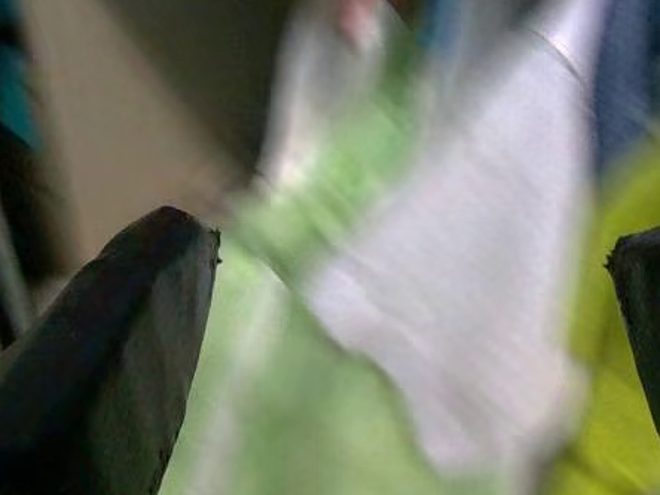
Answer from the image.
**What's the camera's distance to the spot at (x=153, y=246)?**
81 mm

**In the actual world, the spot at (x=57, y=323) is how far from the spot at (x=155, y=280)?**
12 mm

**Taking depth into account, what's the distance between the spot at (x=473, y=6) and the spot at (x=153, y=246)?**
181 mm

**How far does the camera sit from the spot at (x=67, y=305)?**
70 mm

**Is the spot at (x=155, y=280) nearer to the camera than the spot at (x=473, y=6), or the other way round?**
the spot at (x=155, y=280)

**Is the spot at (x=57, y=323) nearer than 50 mm to the camera or not? Yes or no?**
no

**Is the spot at (x=116, y=482) out past 40 mm from the camera? Yes or no?**
yes

